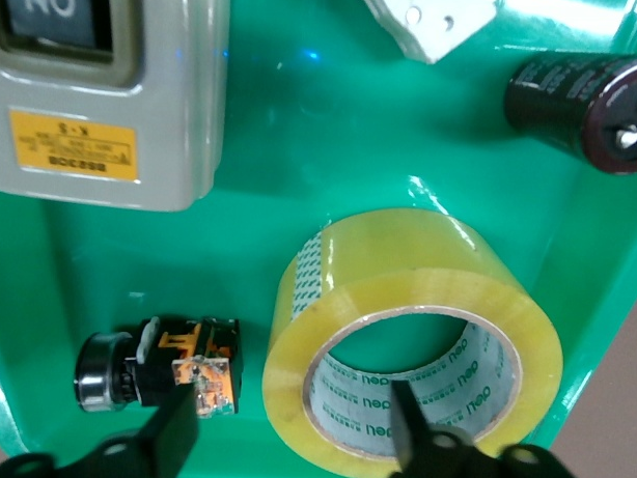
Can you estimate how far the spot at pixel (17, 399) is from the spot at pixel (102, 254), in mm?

Roughly 74 millimeters.

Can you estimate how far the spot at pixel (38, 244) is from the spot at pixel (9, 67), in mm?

Roughly 93 millimeters.

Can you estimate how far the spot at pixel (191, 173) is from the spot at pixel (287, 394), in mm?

Roughly 89 millimeters.

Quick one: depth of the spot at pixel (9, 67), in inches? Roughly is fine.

Roughly 4 inches.

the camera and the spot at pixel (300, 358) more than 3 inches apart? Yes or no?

Yes.

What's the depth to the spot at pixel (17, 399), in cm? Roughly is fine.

Roughly 17 centimeters.

